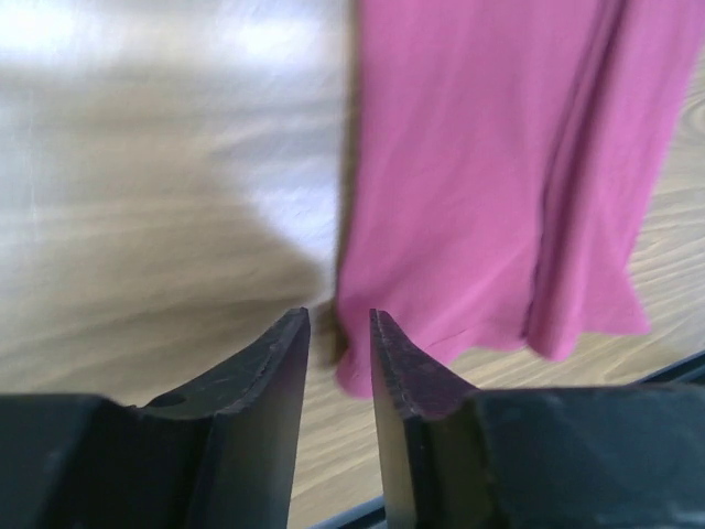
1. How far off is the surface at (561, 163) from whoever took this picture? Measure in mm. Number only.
200
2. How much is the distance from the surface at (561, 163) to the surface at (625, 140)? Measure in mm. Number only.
40
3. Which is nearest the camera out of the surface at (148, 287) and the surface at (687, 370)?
surface at (148, 287)
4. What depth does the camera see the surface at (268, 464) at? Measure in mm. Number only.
81
